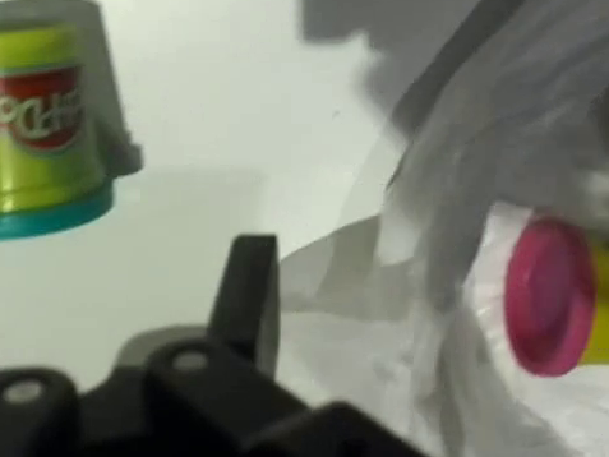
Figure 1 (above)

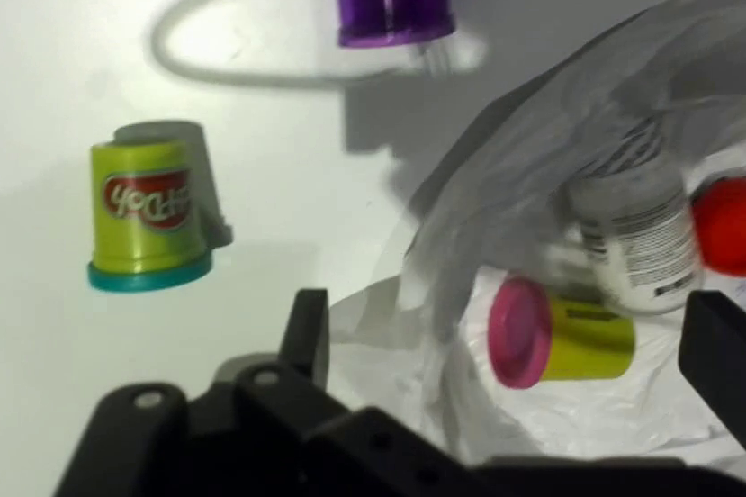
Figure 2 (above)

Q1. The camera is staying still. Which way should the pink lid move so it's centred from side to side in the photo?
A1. left

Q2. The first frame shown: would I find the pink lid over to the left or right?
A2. right

